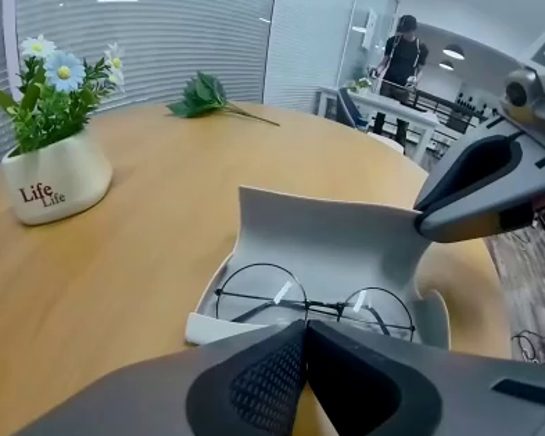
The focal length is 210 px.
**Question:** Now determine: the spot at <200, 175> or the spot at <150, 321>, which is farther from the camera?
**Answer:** spot at <200, 175>

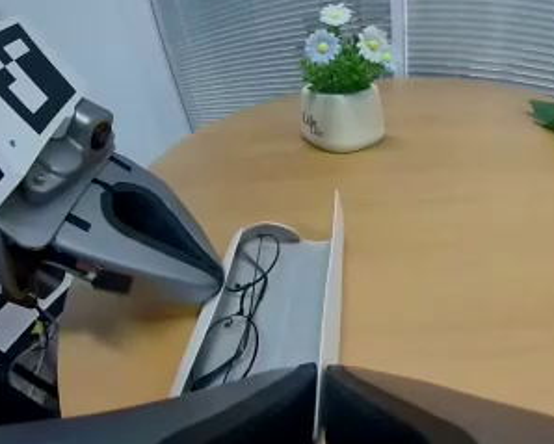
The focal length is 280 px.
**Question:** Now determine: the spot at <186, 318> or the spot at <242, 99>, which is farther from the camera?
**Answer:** spot at <242, 99>

